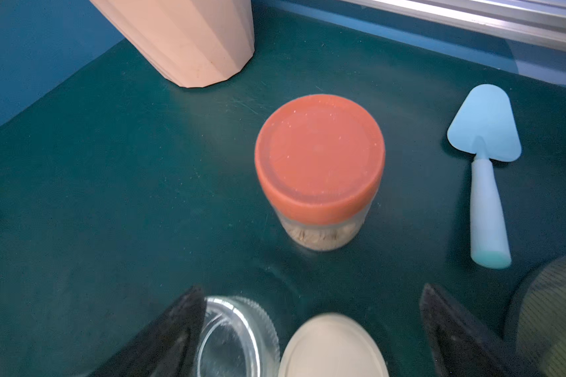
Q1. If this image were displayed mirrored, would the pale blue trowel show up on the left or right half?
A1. left

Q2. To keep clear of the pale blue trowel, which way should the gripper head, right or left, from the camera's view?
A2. left

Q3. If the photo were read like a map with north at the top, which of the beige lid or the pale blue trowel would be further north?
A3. the pale blue trowel

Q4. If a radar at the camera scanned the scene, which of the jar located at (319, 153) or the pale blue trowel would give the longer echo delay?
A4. the pale blue trowel

